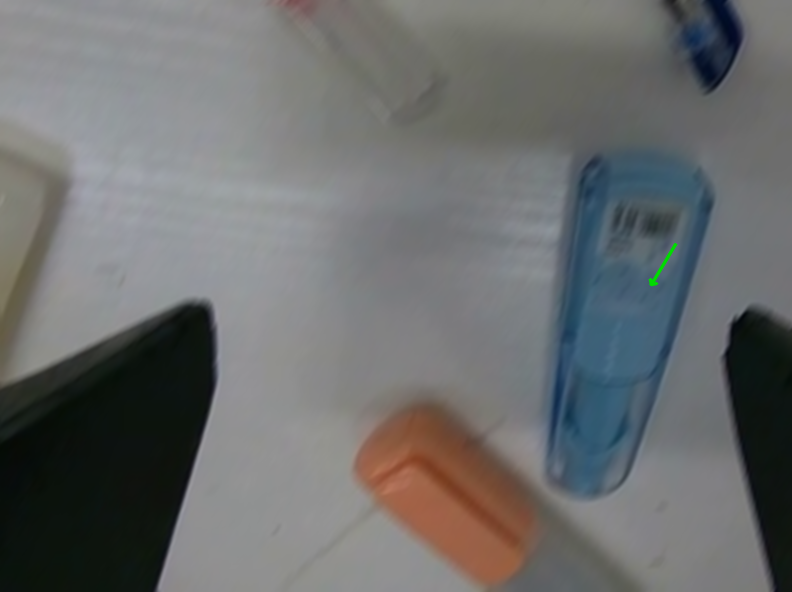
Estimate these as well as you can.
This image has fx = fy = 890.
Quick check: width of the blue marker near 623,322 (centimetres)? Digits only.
2.6
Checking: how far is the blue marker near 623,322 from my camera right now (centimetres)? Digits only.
18.6
